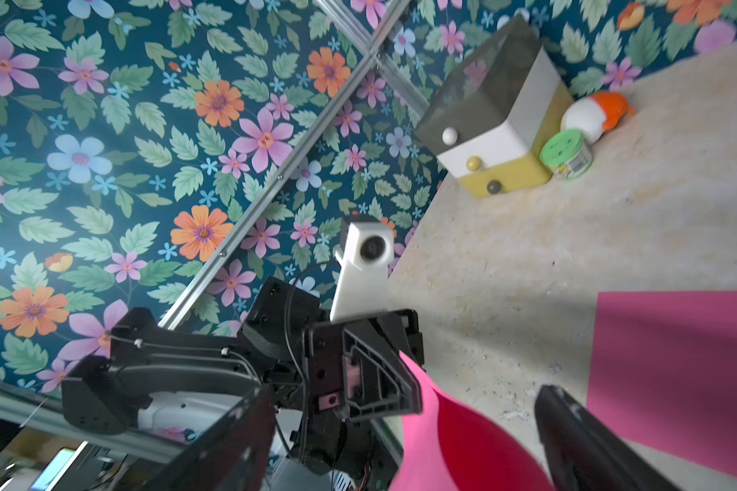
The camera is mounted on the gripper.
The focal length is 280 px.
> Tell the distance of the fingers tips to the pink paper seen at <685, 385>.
approx. 0.303 metres
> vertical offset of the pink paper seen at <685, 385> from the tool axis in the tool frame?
0.129 metres down
